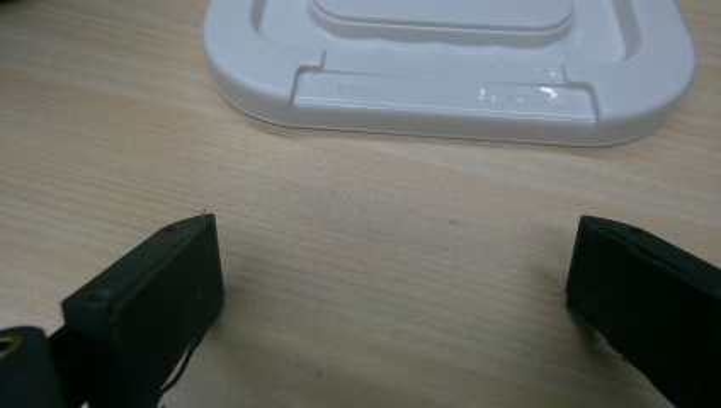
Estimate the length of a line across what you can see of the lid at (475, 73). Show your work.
Physical size ≈ 15.6 cm
Endpoints: (211, 73), (692, 73)
Size in the image = 692 - 211 = 481 px
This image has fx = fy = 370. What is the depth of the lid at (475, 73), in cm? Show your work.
Distance from the camera = focal length · physical size / size in the image = 370 · 15.6 / 481 = 12.0 cm
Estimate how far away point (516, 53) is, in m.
0.130
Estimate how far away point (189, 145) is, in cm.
12.0
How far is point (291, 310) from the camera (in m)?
0.096
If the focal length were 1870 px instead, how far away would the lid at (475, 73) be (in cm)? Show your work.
Distance from the camera = focal length · physical size / size in the image = 1870 · 15.6 / 481 = 60.6 cm
